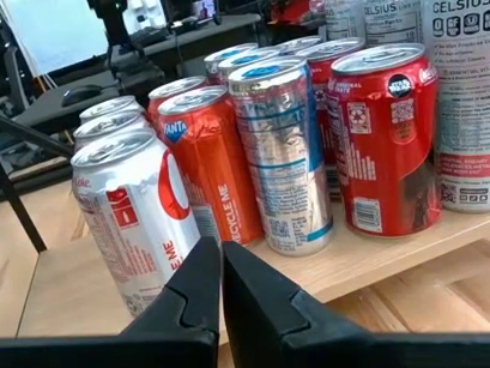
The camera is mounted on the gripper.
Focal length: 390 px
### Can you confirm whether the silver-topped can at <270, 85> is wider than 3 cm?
yes

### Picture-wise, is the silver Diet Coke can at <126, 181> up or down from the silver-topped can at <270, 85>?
down

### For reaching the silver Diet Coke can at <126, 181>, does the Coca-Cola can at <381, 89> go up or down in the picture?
down

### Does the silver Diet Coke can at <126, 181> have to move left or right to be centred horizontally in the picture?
right

